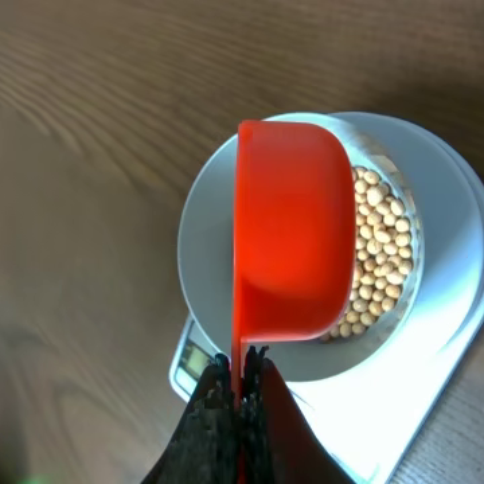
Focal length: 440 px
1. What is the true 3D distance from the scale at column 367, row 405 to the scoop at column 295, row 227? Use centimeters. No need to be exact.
17cm.
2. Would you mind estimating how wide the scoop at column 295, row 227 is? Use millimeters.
26mm.
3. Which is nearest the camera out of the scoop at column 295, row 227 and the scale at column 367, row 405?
The scoop.
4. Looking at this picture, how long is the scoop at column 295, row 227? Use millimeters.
51mm.
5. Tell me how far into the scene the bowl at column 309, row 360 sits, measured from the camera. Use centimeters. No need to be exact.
20cm.
